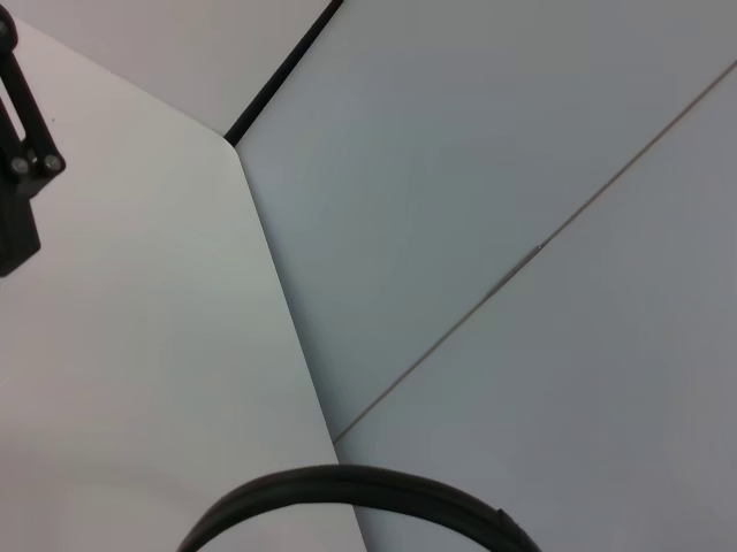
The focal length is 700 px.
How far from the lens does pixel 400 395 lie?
0.49 meters

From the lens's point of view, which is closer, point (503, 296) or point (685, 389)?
point (685, 389)

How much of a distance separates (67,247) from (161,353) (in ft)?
0.31

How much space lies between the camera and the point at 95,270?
456 millimetres

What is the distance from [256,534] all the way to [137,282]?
0.19 meters

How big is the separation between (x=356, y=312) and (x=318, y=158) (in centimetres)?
18.2

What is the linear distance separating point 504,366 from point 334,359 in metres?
0.16

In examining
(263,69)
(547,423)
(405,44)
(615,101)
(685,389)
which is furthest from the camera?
(263,69)

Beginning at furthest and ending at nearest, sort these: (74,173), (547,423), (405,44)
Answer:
(405,44)
(74,173)
(547,423)

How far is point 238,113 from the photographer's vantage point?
769 millimetres

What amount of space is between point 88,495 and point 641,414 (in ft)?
0.92

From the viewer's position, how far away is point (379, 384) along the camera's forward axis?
50.8 centimetres

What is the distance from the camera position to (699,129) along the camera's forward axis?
0.39m

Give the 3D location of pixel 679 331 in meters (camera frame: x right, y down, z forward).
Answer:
(0.158, 0.028, 0.367)

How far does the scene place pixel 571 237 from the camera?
1.416 feet

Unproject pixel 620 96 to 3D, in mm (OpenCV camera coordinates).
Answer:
(152, -113, 438)

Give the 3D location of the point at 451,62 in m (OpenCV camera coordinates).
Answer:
(0.061, -0.173, 0.563)

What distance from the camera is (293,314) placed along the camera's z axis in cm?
60.8

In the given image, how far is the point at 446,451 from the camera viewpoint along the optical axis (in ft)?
1.47

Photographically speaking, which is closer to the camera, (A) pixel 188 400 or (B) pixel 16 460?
(B) pixel 16 460

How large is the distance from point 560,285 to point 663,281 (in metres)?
0.06

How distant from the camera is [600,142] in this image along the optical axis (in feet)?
1.44

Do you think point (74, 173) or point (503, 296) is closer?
point (503, 296)
